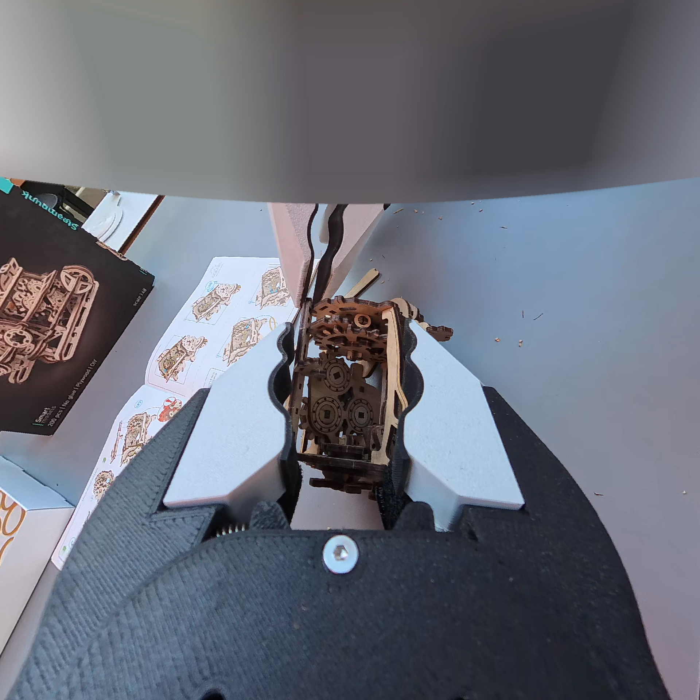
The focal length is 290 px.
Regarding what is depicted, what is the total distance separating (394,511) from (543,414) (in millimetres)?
95

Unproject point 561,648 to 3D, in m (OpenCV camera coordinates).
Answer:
(0.029, 0.041, 0.040)

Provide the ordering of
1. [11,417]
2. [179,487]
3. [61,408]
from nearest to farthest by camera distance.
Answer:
[179,487] → [11,417] → [61,408]

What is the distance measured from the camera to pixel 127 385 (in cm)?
29.5

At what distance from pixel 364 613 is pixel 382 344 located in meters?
0.12

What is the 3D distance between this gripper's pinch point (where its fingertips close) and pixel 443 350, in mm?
58

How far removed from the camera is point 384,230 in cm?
25.2

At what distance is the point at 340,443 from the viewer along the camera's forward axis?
14.8 cm

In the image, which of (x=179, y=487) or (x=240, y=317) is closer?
(x=179, y=487)

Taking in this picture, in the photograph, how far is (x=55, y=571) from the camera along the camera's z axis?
0.23 metres

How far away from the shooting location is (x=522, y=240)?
0.661ft

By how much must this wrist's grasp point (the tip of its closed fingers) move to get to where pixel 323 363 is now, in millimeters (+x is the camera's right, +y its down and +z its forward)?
(-13, 21, 1)

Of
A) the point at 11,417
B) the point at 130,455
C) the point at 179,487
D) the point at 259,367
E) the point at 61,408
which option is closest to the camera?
the point at 179,487

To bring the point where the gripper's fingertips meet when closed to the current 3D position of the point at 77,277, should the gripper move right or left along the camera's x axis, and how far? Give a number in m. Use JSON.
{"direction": "left", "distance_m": 0.266}

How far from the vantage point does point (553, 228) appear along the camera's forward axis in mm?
197

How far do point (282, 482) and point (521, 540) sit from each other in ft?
0.17

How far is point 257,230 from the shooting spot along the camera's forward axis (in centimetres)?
31.8

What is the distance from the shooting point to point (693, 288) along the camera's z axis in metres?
0.15

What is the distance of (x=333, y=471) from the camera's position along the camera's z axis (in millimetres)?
123

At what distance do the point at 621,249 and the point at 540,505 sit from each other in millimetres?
192

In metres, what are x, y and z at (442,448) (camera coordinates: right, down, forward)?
(0.023, 0.024, 0.073)

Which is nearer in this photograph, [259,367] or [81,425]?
[259,367]

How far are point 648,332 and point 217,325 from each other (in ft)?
1.00

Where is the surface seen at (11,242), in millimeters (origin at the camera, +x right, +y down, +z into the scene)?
(-283, -90, 245)

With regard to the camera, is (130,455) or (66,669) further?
(130,455)

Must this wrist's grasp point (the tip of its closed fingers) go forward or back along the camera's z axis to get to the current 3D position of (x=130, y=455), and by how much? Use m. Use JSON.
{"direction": "forward", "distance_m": 0.089}

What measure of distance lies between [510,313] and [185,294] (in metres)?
0.31
